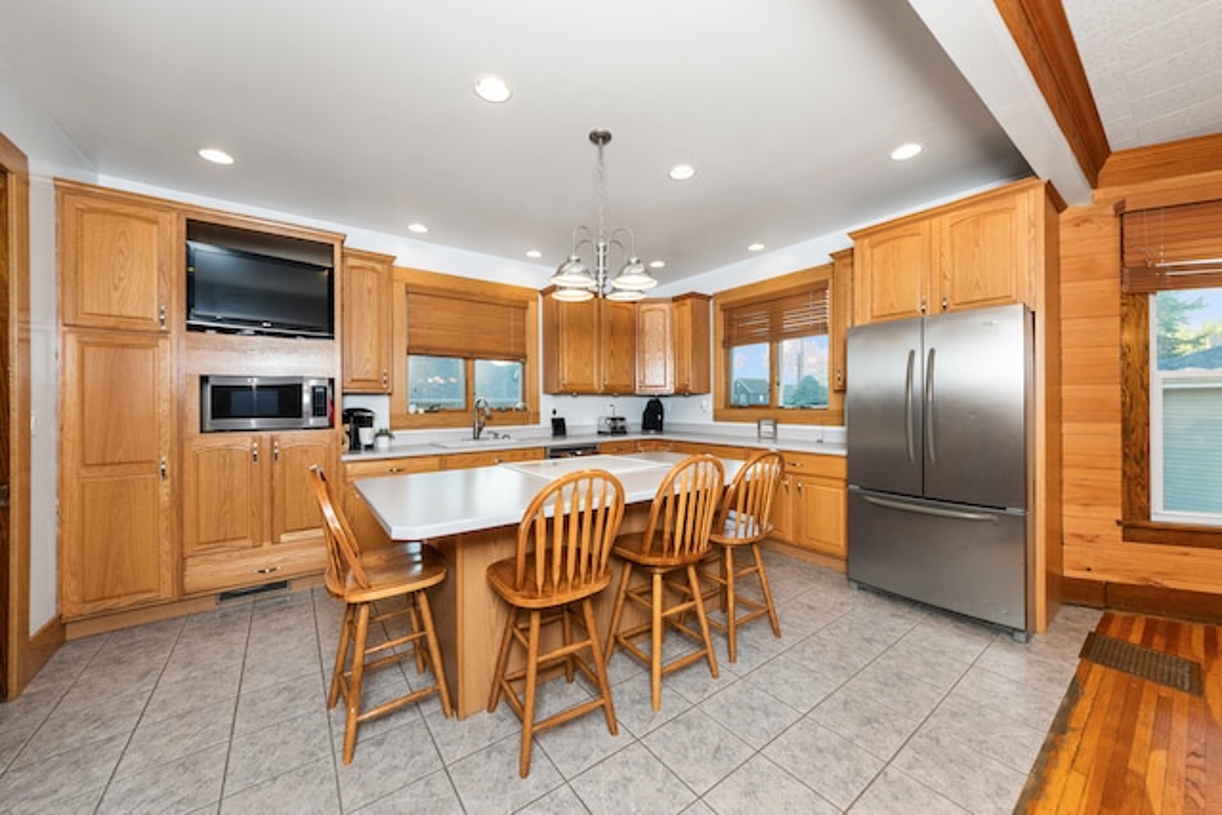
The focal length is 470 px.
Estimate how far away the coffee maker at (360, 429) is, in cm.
366.6
